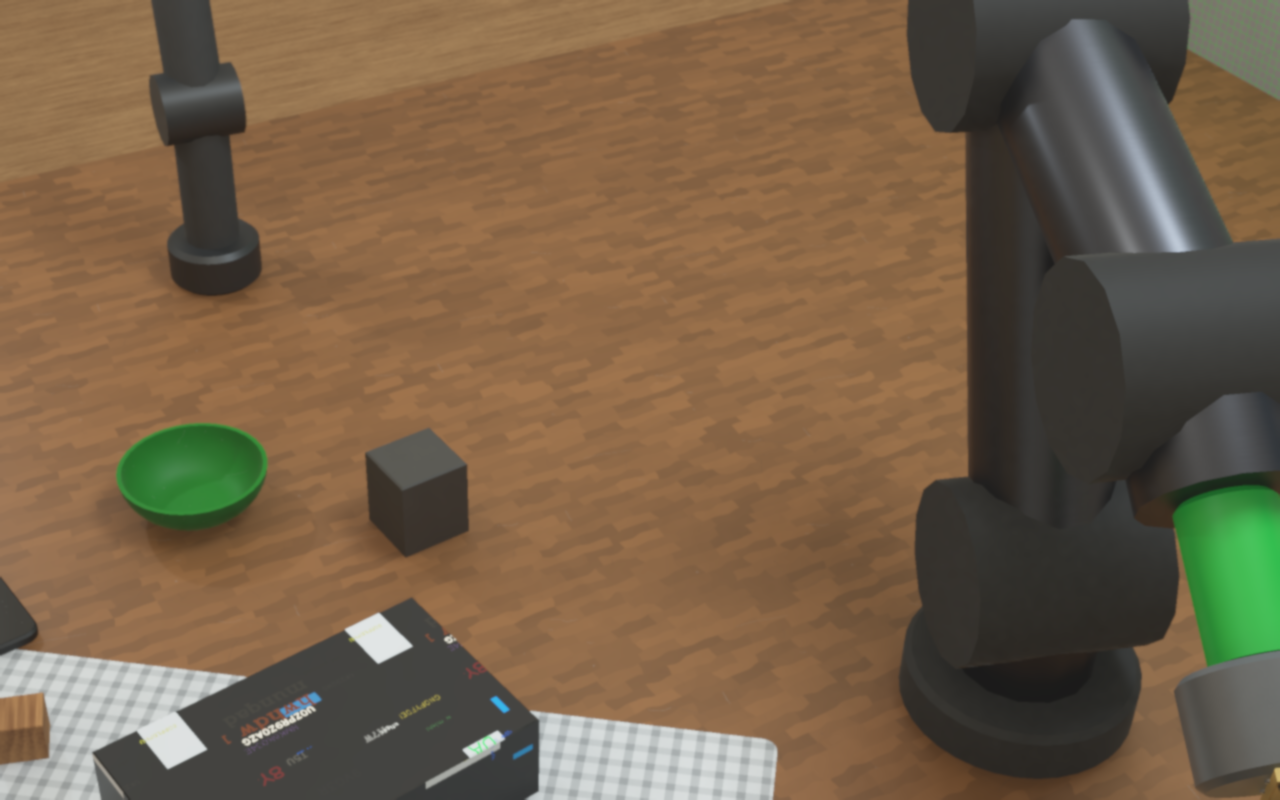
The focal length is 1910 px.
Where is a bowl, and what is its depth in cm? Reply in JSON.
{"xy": [192, 475], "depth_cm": 127.6}
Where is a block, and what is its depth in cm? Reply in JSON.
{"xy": [417, 492], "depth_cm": 119.8}
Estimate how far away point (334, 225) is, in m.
1.550
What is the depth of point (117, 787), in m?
0.988
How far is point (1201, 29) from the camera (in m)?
1.847
